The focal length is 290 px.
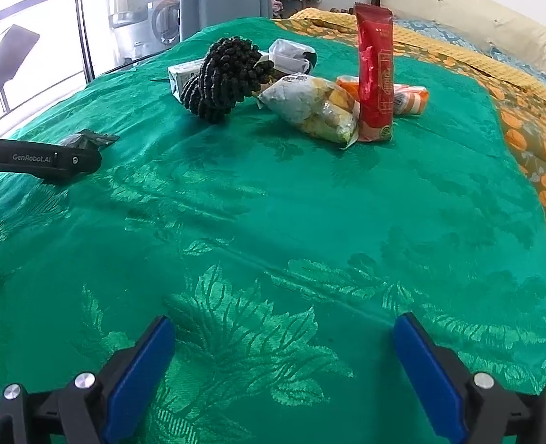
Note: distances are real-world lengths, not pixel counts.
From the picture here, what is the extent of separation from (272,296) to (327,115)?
0.155 meters

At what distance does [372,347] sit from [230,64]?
0.631 ft

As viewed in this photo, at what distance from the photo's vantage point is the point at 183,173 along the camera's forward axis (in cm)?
19.5

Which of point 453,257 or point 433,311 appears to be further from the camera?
point 453,257

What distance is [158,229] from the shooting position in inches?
6.04

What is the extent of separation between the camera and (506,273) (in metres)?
0.132

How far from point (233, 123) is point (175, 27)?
2426mm

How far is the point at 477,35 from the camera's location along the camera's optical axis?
1.328m

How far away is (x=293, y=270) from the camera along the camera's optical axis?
5.37 inches

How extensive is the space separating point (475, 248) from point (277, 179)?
0.447 ft

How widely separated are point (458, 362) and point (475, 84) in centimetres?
64.1

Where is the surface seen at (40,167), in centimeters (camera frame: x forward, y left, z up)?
(18.0, 19.0, 4.8)

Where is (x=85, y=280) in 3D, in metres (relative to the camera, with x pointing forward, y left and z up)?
(0.127, 0.098, -0.028)

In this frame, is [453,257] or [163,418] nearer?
[163,418]

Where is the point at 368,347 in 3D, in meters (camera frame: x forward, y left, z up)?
(0.108, -0.039, -0.051)

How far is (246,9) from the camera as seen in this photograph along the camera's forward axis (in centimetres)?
153.6

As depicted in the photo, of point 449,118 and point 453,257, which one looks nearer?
point 453,257

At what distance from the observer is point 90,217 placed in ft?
0.527

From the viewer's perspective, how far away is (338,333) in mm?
113

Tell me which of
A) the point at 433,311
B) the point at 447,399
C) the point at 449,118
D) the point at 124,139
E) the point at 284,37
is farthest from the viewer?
the point at 284,37

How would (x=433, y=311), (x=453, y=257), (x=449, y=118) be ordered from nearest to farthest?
1. (x=433, y=311)
2. (x=453, y=257)
3. (x=449, y=118)

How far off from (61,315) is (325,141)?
0.222m

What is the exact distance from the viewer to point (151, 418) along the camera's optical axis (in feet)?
0.274
